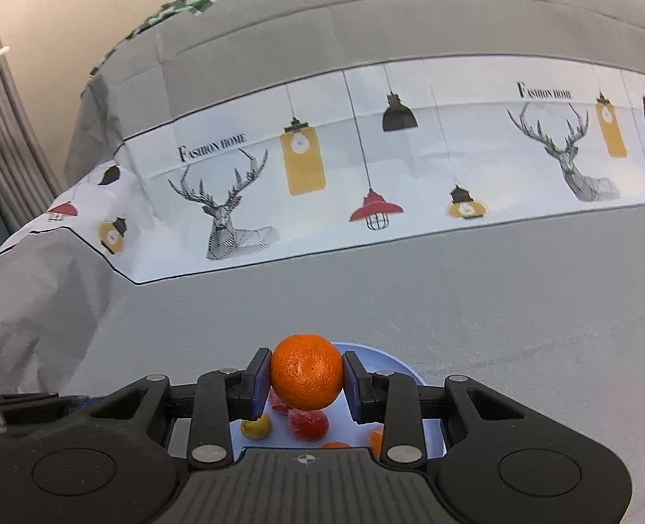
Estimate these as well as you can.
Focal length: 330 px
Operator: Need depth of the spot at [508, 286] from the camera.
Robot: 331 mm
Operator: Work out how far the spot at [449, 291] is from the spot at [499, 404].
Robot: 289 mm
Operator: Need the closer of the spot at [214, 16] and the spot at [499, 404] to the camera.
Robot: the spot at [499, 404]
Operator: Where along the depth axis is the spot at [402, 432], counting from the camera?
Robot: 65 mm
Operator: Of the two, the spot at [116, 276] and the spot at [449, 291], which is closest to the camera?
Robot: the spot at [449, 291]
